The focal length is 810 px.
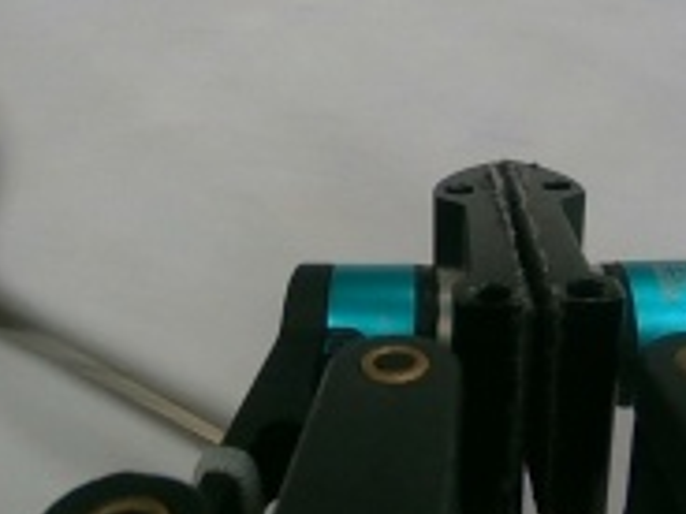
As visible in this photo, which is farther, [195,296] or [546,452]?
[195,296]

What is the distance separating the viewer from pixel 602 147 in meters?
0.163

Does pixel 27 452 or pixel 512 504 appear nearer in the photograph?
pixel 512 504

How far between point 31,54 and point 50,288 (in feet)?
0.232

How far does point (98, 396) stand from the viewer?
15.5cm

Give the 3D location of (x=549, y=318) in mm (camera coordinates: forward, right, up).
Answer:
(77, 20, -6)

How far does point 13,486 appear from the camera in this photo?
0.150 metres

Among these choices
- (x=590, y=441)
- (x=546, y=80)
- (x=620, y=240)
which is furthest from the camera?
(x=546, y=80)

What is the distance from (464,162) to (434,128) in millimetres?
11

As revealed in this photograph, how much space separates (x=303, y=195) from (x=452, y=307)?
0.095 meters

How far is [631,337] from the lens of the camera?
79 mm

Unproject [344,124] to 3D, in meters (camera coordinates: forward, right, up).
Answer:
(0.177, 0.001, 0.029)

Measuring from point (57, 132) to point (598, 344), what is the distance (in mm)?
150

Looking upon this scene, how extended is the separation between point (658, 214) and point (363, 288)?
89 millimetres

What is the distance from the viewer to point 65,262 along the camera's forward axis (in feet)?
0.565

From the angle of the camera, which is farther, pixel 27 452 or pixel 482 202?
pixel 27 452

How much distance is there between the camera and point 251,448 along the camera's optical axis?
7.3 centimetres

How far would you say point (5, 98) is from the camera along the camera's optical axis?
0.200 meters

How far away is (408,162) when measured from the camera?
169 millimetres

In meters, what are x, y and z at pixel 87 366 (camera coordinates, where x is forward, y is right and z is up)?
(0.159, -0.048, -0.020)

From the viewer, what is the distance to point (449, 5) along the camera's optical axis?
19.0cm

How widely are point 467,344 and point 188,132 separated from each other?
4.79 inches

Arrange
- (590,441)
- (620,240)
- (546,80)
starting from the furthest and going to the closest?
(546,80)
(620,240)
(590,441)
